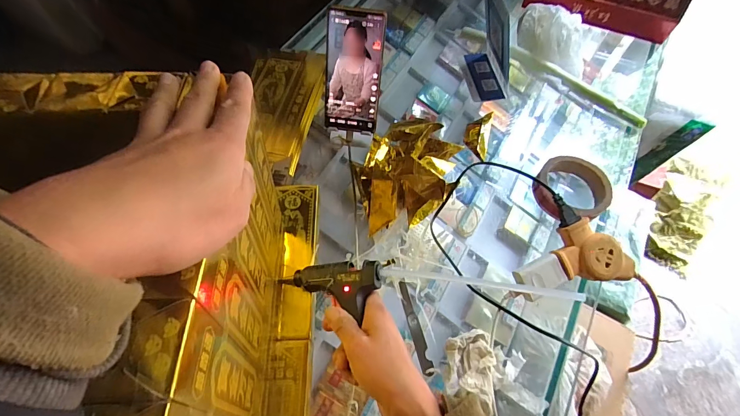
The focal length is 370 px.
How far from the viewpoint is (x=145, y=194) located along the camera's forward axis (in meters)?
0.15

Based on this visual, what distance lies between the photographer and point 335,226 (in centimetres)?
59.8

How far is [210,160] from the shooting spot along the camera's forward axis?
181 millimetres

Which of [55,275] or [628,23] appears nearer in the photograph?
[55,275]

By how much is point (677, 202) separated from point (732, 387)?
2.000 feet

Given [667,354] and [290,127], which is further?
[667,354]

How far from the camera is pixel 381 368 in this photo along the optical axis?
309mm

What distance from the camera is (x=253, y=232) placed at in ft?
0.96

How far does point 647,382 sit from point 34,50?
304.6 centimetres

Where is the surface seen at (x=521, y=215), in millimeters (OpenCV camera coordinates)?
(295, 13, 708)

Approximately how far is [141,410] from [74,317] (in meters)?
0.06

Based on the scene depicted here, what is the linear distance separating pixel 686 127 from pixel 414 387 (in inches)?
27.27

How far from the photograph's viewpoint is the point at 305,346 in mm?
398

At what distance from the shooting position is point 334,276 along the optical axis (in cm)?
39.4

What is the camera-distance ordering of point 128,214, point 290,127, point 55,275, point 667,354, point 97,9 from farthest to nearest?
point 97,9 > point 667,354 > point 290,127 > point 128,214 > point 55,275

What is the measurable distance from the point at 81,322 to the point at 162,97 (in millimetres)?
160

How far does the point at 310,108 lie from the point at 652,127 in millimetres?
611

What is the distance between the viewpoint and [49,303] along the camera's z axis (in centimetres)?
11.2

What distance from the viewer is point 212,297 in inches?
8.11

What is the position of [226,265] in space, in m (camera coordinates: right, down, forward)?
(-0.087, 0.034, 0.225)

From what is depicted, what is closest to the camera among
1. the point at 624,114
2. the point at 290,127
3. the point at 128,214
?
the point at 128,214

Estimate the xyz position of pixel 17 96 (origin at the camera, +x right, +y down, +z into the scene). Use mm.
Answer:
(-231, -73, 246)

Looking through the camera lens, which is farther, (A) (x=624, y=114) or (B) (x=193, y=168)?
(A) (x=624, y=114)
